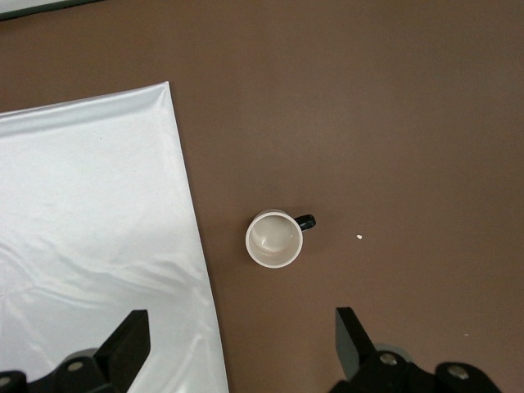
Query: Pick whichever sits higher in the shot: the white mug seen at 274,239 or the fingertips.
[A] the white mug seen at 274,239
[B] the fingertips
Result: [A]
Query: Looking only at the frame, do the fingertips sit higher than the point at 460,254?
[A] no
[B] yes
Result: [A]
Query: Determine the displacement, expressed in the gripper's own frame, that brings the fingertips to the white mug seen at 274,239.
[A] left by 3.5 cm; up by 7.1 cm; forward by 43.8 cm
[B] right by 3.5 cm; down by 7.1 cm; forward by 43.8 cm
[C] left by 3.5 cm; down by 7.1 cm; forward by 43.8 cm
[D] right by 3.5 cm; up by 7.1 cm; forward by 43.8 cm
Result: [B]
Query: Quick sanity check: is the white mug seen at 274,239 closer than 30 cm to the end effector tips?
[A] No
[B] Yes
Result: [A]
